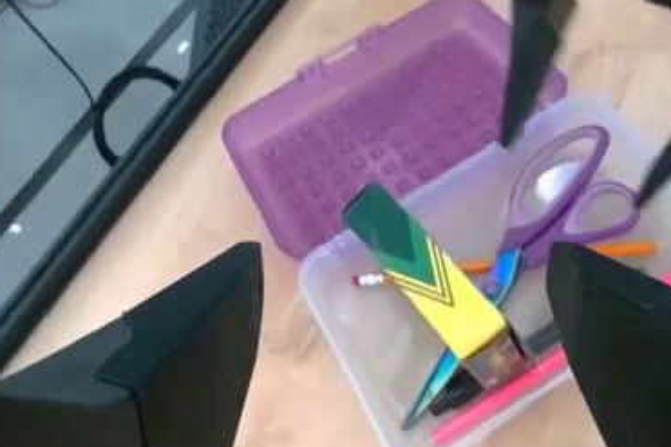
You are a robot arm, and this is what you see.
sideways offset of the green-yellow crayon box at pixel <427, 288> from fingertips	Right by 0.023 meters.
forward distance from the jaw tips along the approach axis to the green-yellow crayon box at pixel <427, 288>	0.138 meters.
